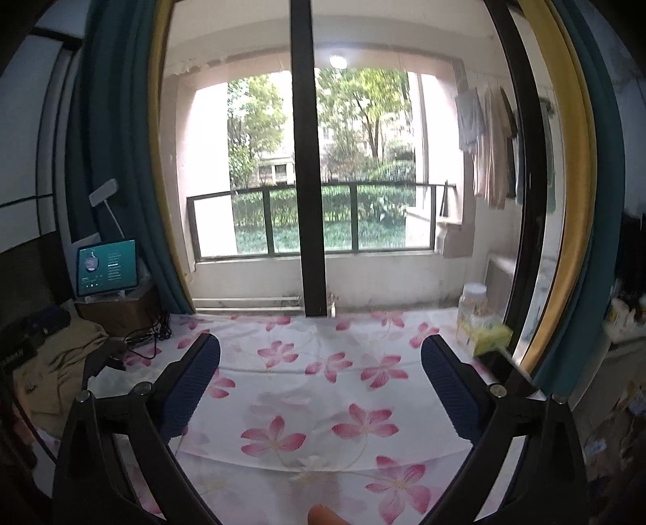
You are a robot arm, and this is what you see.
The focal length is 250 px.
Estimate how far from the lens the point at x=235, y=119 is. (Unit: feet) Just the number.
5.9

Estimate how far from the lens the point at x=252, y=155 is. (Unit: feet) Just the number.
6.3

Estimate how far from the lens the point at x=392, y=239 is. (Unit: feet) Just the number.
7.1

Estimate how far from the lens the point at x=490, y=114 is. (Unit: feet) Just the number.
3.0

